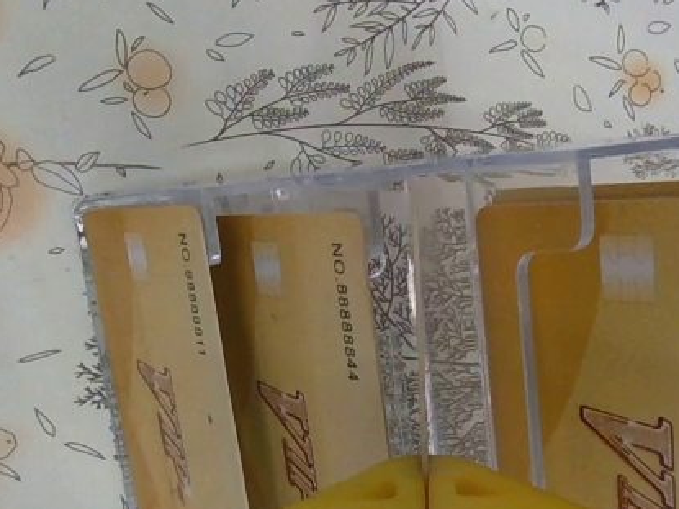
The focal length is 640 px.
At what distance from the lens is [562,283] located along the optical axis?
102 millimetres

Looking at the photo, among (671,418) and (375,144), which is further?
(375,144)

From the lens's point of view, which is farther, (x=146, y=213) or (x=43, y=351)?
(x=43, y=351)

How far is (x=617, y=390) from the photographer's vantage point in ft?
0.324

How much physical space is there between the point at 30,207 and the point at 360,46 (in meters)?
0.091

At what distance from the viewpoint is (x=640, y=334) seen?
0.309 feet

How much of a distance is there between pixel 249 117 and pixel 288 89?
0.041ft

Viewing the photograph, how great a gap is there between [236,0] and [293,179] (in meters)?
0.047

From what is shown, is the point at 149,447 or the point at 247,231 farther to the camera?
the point at 149,447

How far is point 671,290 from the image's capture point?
9.0cm

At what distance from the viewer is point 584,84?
0.616 feet

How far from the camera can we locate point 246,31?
0.166 m

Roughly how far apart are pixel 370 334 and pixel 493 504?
4.1 cm

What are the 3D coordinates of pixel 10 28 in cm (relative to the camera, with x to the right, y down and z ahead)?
(-7.5, -5.2, 15.5)

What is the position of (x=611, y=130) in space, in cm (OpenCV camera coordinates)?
(8.5, -3.9, 19.2)

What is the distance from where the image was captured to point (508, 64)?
0.596 feet

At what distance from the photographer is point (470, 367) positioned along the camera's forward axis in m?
0.191
